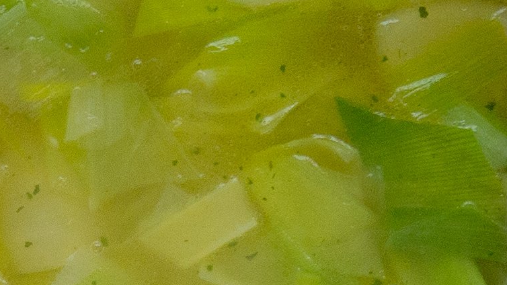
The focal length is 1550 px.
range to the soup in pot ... 41 centimetres.
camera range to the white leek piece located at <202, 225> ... 41 centimetres.
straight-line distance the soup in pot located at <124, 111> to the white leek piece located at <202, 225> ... 4 centimetres.
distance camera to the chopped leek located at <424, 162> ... 41 centimetres.
